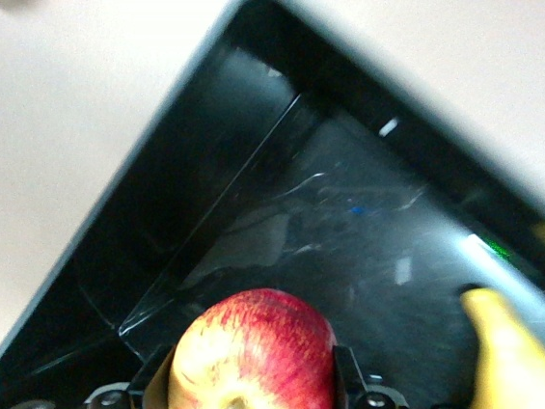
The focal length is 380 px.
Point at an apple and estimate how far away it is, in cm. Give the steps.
Position in the image: (251, 375)
Endpoints: (170, 375), (334, 375)
Size in the image = 334 - 170 = 164 px
Real size ≈ 6.1 cm
Depth = focal length * real size / size in the image = 380 * 6.1 / 164 = 14.1 cm
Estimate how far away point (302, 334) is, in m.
0.14
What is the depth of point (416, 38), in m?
0.21
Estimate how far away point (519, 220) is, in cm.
15.2
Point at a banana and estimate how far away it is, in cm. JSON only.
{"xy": [526, 400], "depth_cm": 18.1}
